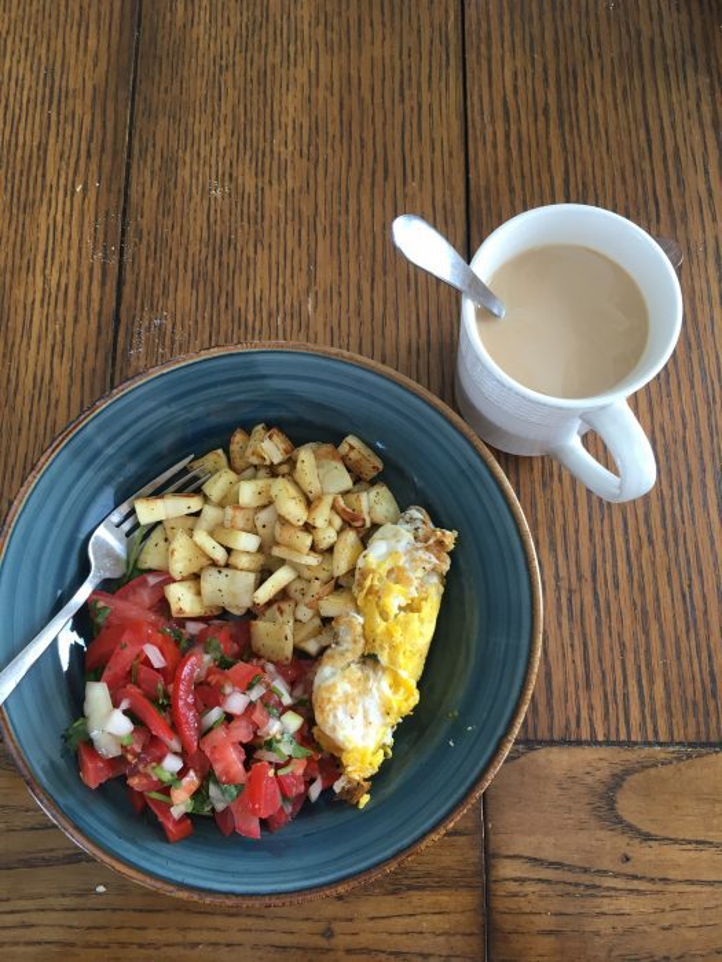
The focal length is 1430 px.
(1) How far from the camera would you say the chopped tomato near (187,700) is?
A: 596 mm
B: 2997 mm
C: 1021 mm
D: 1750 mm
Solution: A
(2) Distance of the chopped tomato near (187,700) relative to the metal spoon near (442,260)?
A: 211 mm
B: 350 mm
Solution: A
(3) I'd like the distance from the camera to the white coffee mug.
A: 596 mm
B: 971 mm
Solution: A
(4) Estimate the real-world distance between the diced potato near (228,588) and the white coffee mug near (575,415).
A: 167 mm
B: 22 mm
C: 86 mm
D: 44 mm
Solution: A
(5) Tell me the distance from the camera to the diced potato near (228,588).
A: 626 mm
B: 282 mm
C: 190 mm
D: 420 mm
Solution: A
